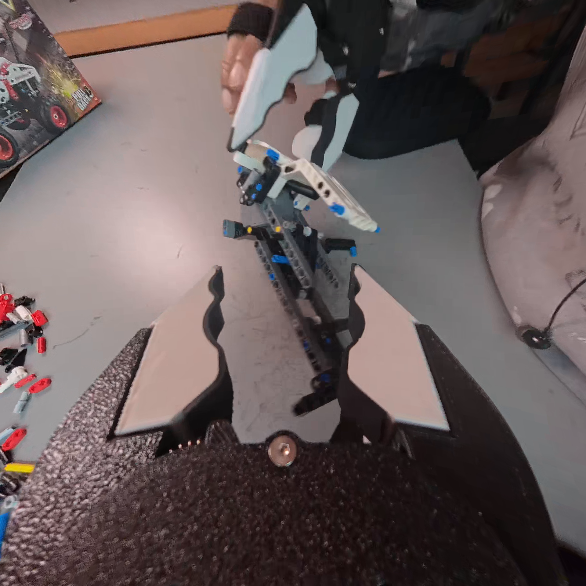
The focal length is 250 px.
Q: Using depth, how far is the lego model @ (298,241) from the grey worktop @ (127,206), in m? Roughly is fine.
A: 0.25 m
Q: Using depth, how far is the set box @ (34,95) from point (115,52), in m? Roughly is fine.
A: 0.24 m
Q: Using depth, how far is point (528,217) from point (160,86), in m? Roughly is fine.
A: 0.54 m
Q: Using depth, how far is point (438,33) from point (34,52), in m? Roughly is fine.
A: 0.49 m
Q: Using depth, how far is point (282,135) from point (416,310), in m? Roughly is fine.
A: 0.28 m
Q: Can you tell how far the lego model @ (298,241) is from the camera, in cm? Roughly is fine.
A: 17 cm
